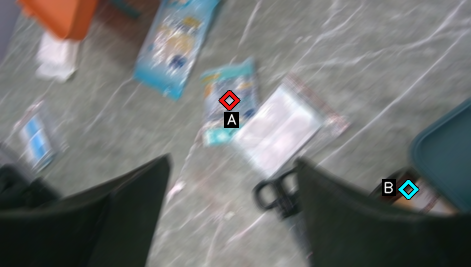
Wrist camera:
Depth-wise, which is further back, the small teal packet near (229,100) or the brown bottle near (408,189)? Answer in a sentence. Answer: Of the two, the small teal packet near (229,100) and the brown bottle near (408,189), the farther is the small teal packet.
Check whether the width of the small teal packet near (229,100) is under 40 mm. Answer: No.
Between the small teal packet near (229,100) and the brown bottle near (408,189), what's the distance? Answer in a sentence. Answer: The distance of the small teal packet near (229,100) from the brown bottle near (408,189) is about 202 mm.
